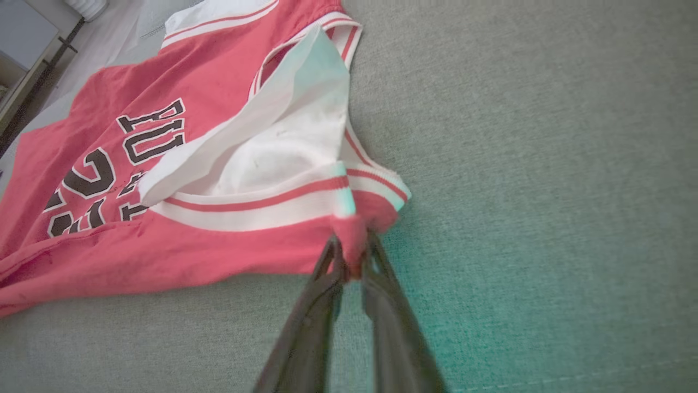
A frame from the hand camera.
> What's the camera depth reading for the white sleeve at pixel 272,148? Report lengths in centimeters. A rough figure will do. Just the number.
13
> camera to the spot at 117,148 distance pls
Report lengths in centimeters. A rough figure will do. Just the number.
21
> Let me know the depth of the spot at 627,135. Report lengths in centimeters. A rough figure will do. Just the number.
11
> is the camera less than 20 cm away from the spot at 461,186
(yes/no)
Yes.
> please estimate depth for the spot at 144,321
Report lengths in centimeters. A rough figure will do. Just the number.
17
